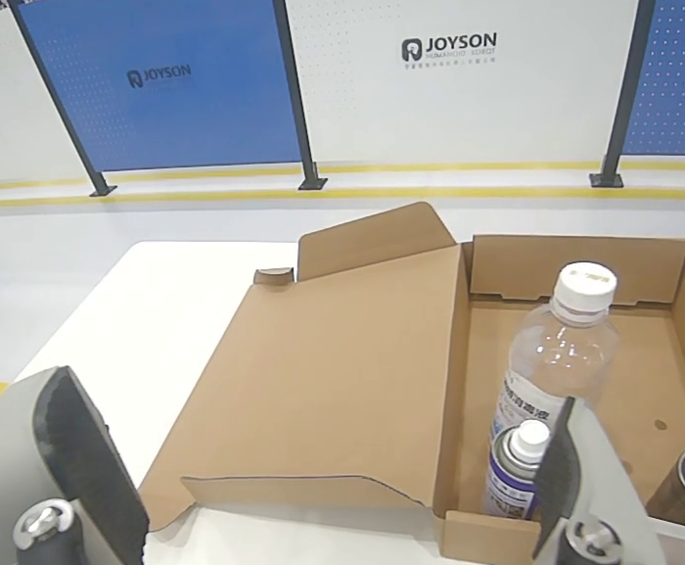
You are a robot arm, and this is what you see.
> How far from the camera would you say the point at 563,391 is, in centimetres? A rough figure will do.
28
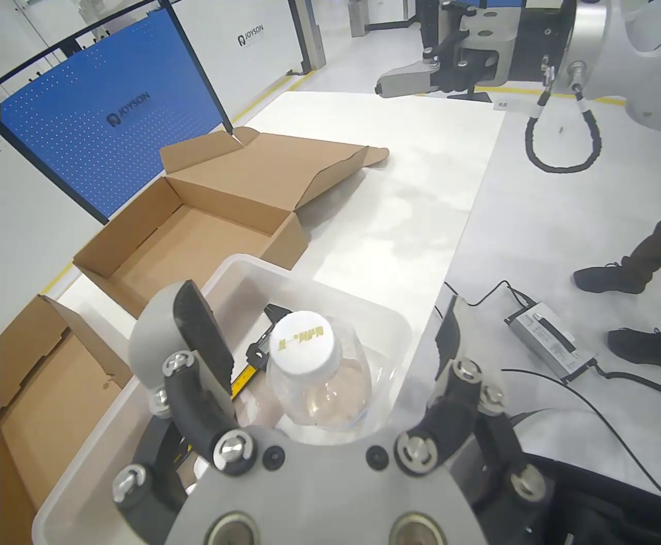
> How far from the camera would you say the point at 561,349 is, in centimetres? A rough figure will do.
79
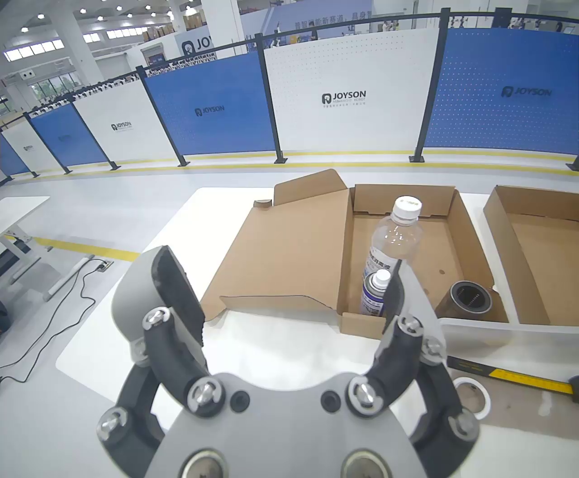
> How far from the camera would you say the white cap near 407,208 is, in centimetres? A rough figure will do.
25
